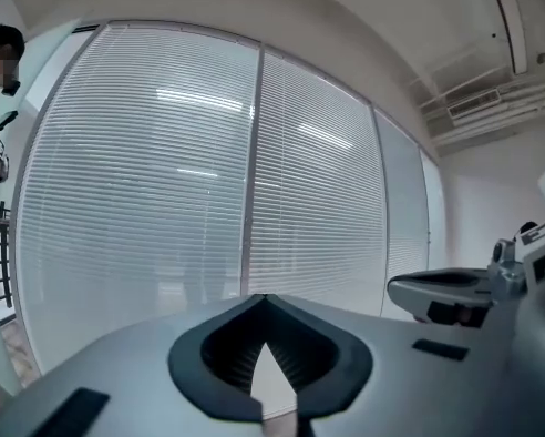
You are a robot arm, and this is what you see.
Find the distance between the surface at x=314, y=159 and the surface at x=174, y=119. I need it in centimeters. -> 72
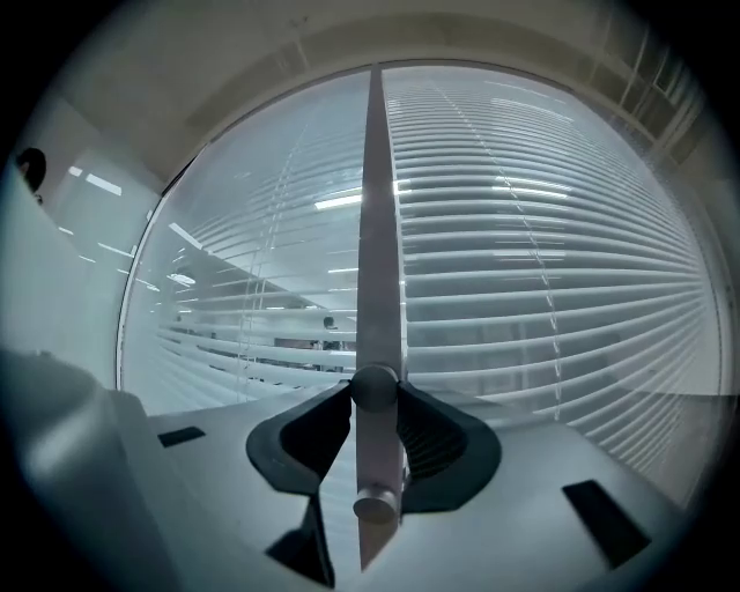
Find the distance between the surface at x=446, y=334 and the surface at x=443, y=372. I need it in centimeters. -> 3
